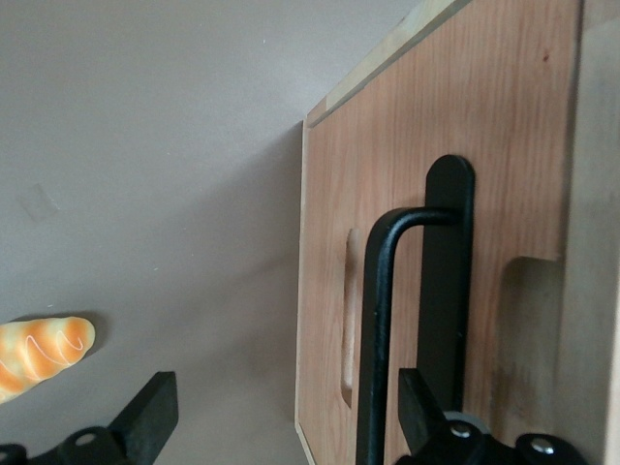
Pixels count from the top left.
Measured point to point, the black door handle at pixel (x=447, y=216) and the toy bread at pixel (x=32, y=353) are 0.347 m apart.
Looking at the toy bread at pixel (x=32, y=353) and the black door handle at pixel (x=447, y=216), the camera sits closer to the black door handle.
